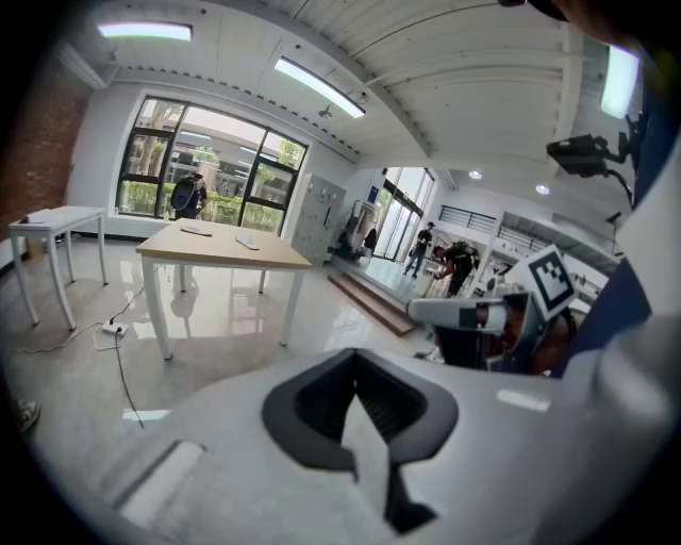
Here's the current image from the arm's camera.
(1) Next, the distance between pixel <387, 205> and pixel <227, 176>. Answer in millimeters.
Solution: Approx. 4485 millimeters.
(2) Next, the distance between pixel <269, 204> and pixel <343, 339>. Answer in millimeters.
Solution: Approx. 2935 millimeters.
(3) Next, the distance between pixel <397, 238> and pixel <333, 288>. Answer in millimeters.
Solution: Approx. 4427 millimeters.
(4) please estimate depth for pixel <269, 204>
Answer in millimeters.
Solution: Approx. 2976 millimeters.
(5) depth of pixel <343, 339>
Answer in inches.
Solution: Approx. 58.6 inches.
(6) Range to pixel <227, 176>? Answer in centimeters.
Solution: Approx. 228.9 centimeters.
